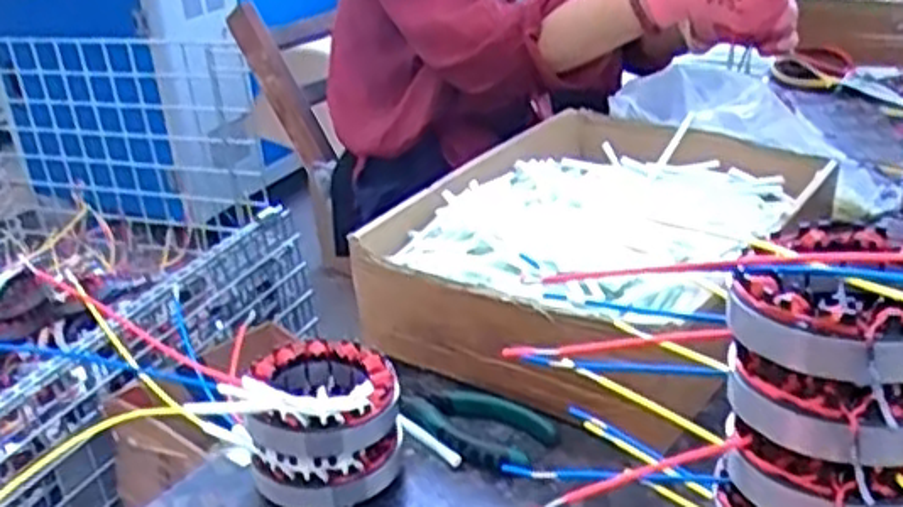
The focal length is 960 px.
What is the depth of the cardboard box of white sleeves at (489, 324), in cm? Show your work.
Edges: (361, 330), (835, 166)
Physical size ~ 37.7 cm
Size in pixels = sqrt((835 - 361)**2 + (330 - 166)**2) = 502 px
Distance = focal length * physical size / size in pixels = 960 * 37.7 / 502 = 72.1 cm
